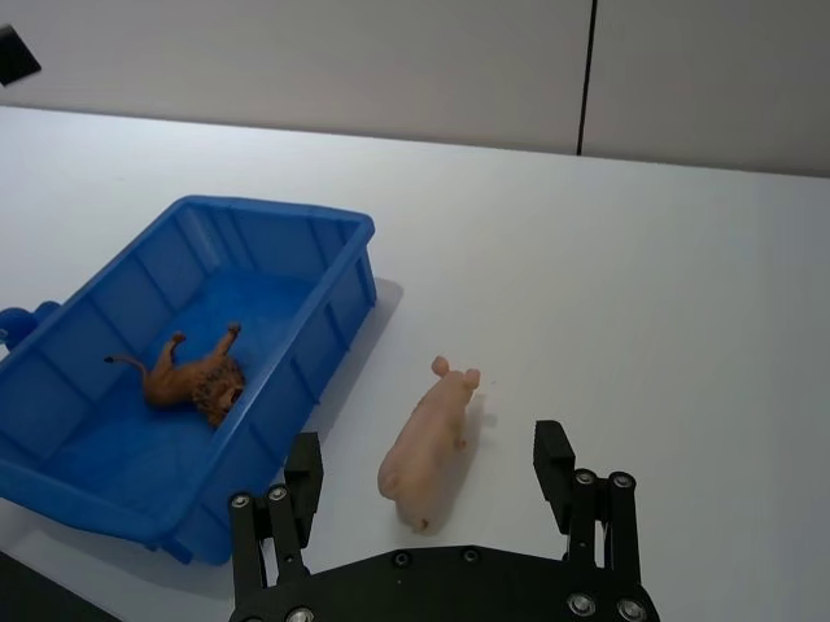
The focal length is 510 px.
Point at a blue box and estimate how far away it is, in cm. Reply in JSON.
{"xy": [101, 463], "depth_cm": 33.6}
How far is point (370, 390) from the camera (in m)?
0.35
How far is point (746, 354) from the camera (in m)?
0.33
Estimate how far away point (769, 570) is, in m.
0.25
